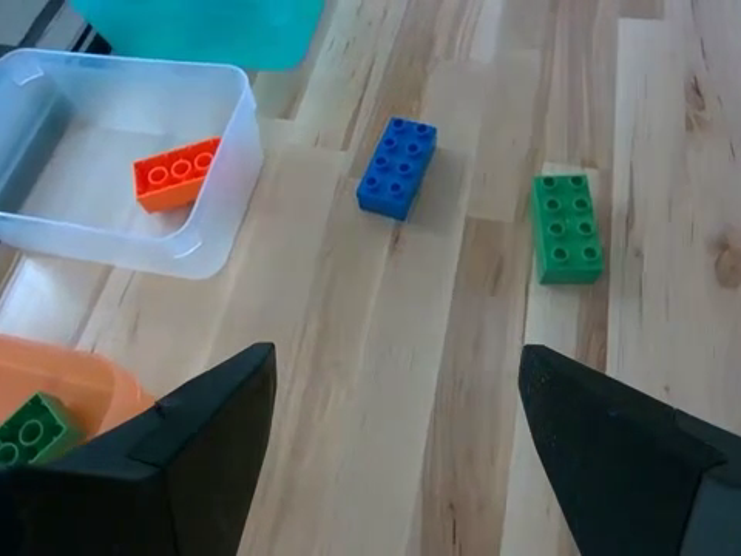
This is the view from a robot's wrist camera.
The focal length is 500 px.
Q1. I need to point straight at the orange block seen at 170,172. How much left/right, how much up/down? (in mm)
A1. You point straight at the orange block seen at 170,172 after moving 140 millimetres left and 11 millimetres up.

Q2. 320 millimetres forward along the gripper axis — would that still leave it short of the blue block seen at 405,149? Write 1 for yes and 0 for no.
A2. 0

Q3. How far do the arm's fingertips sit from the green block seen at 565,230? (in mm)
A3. The green block seen at 565,230 sits 206 millimetres from the gripper's fingertips.

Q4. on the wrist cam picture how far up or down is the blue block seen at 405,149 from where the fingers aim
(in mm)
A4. Seen from the wrist camera, the blue block seen at 405,149 sits off the gripper axis vertically, at 27 millimetres up.

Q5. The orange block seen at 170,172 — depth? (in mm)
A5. The z-distance from the camera to the orange block seen at 170,172 is 335 millimetres.

